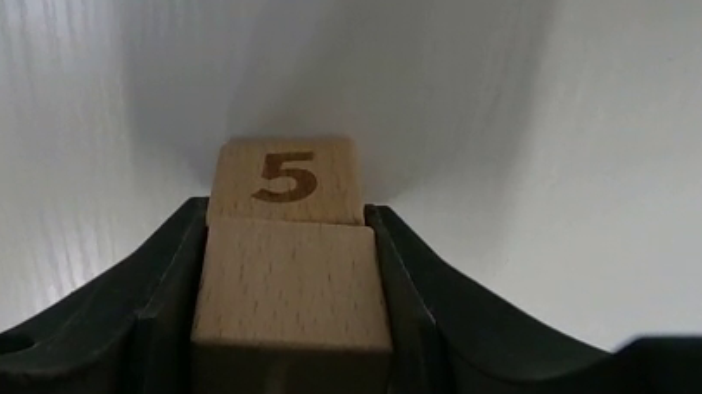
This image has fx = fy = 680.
fingertip proximity the plain light-brown wooden cube near (291,325) or the top block near (303,182): The top block.
